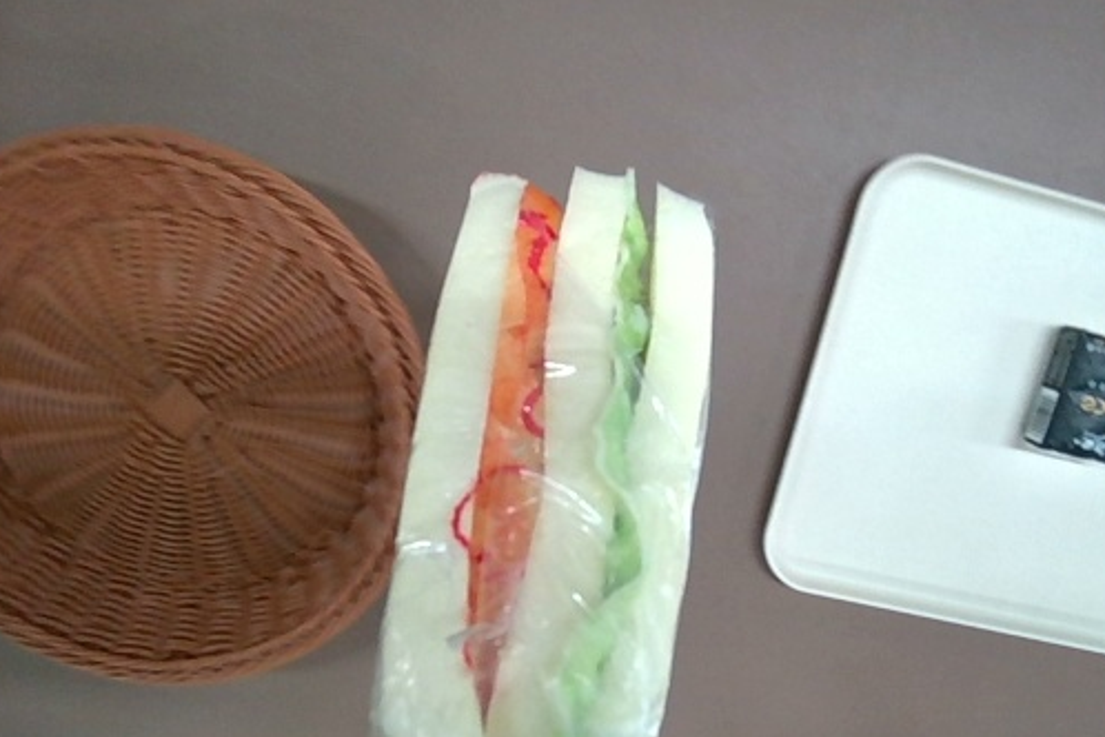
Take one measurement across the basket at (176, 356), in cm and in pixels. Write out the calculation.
Actual size ≈ 28.7 cm
Edges: (176, 134), (176, 680)
Apparent size = 680 - 134 = 546 px
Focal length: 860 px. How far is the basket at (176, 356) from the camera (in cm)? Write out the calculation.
Distance = focal length * actual size / apparent size = 860 * 28.7 / 546 = 45.2 cm
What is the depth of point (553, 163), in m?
0.475
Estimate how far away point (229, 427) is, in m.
0.483
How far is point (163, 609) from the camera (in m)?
0.494
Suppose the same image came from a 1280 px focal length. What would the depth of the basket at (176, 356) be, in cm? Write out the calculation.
Distance = focal length * actual size / apparent size = 1280 * 28.7 / 546 = 67.3 cm
